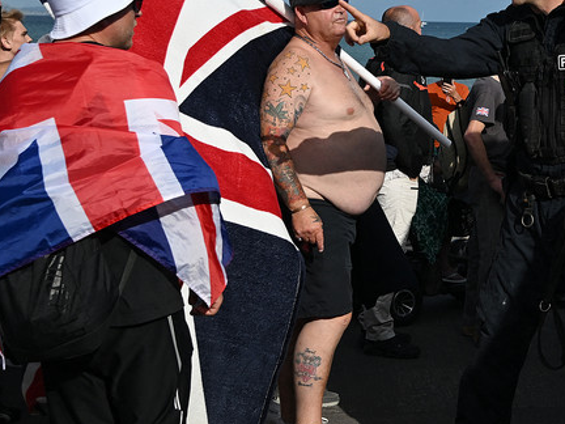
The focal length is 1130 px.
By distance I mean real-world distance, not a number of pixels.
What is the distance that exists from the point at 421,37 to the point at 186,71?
0.92 metres

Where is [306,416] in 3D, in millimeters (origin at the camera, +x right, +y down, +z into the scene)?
(104, 830, 4666)

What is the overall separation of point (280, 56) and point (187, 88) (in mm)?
484

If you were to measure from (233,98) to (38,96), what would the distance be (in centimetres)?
123

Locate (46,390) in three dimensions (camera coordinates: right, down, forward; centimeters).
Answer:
(-65, 49, 328)

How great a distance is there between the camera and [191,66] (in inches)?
162

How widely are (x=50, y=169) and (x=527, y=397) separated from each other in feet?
10.7

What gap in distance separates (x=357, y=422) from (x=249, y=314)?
149cm

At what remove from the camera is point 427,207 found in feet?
24.0

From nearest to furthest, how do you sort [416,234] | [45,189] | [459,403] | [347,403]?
[45,189]
[459,403]
[347,403]
[416,234]

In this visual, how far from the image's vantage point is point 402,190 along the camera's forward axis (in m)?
6.97

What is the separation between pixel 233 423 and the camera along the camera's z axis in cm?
399

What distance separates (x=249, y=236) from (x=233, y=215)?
92 mm

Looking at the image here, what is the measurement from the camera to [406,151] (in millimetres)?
6266

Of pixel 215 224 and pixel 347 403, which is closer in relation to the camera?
pixel 215 224

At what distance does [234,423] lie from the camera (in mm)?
3993

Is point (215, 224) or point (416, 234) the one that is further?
point (416, 234)

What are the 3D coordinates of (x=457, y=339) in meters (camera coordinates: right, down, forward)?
(1.05, 0.76, 6.74)

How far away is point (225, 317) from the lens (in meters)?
4.02

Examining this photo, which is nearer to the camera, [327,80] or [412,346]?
[327,80]

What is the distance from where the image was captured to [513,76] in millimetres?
4187

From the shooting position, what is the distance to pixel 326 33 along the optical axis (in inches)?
177

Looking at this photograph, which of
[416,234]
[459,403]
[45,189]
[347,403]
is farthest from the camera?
[416,234]
